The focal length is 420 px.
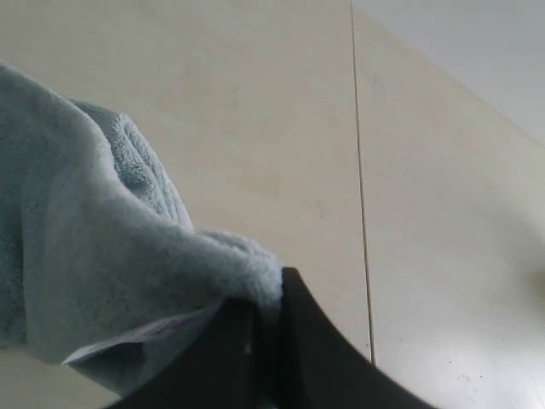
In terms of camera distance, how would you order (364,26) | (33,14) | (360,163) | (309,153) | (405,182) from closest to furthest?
1. (33,14)
2. (309,153)
3. (360,163)
4. (405,182)
5. (364,26)

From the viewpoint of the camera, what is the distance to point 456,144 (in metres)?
0.71

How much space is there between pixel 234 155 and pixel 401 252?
9.72 inches

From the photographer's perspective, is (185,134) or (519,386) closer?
(185,134)

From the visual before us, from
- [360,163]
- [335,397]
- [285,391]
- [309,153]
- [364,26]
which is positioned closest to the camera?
[335,397]

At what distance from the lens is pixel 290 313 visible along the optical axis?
0.09 meters

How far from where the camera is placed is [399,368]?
44.3cm

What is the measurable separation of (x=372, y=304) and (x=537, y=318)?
14.92 inches

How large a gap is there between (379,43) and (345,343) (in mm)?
678

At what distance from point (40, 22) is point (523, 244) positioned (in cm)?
76.2

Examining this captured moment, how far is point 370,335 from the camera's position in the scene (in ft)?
1.43

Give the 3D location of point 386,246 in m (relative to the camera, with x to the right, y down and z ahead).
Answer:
(0.138, 0.072, 0.502)

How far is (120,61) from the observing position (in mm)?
373

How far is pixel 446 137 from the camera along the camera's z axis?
0.70 metres

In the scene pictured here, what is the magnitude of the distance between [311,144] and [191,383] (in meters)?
0.44

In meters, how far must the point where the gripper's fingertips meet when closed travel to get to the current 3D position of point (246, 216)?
0.28

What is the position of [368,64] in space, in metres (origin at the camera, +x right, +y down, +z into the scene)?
(0.148, -0.185, 0.638)

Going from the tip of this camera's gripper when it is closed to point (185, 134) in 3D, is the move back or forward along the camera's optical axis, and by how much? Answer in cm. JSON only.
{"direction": "forward", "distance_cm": 26.7}

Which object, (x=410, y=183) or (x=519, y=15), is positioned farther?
(x=519, y=15)

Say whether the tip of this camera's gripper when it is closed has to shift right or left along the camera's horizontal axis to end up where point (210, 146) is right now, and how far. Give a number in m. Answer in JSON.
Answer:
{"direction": "left", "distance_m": 0.056}

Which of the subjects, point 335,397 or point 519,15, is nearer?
point 335,397

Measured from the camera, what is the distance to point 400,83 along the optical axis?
2.219ft

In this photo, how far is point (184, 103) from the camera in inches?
15.71

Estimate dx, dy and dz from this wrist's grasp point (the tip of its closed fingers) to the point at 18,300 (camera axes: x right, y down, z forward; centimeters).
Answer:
(-13.8, 3.1, 11.3)

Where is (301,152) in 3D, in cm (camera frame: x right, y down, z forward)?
(3.5, -3.8, 47.4)

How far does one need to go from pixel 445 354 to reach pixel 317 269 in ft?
0.68

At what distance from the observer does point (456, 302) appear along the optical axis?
0.55m
